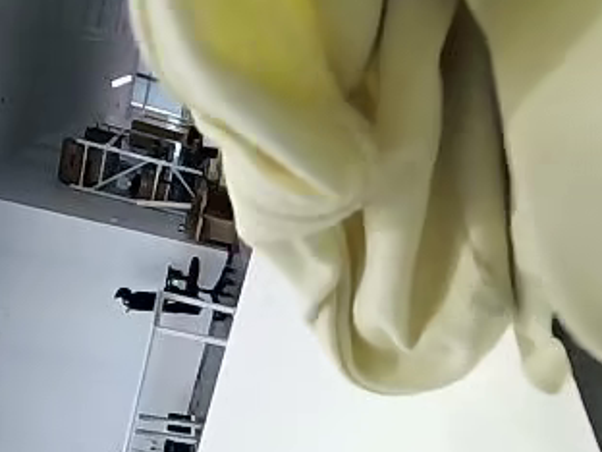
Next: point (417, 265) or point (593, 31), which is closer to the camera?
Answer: point (593, 31)
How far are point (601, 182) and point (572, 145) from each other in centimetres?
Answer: 0.5 cm
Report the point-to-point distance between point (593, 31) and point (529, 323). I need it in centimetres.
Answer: 4.9 cm
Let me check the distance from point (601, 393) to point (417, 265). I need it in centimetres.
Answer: 3.3 cm
